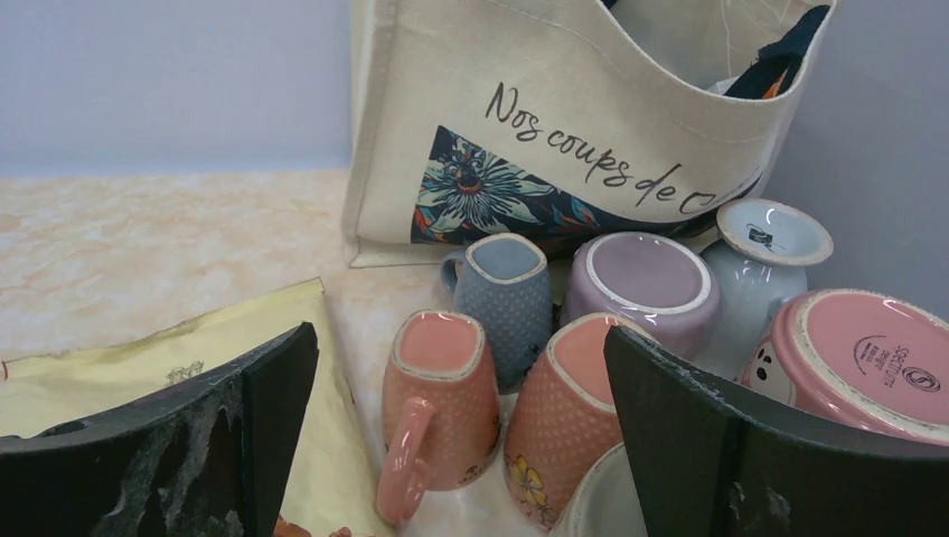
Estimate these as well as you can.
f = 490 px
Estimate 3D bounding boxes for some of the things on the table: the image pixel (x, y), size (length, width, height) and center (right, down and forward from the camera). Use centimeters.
1. pink mug: [440, 402], [7.7, 5.4, 8.9], [-2.6, 8.1, 24.8] cm

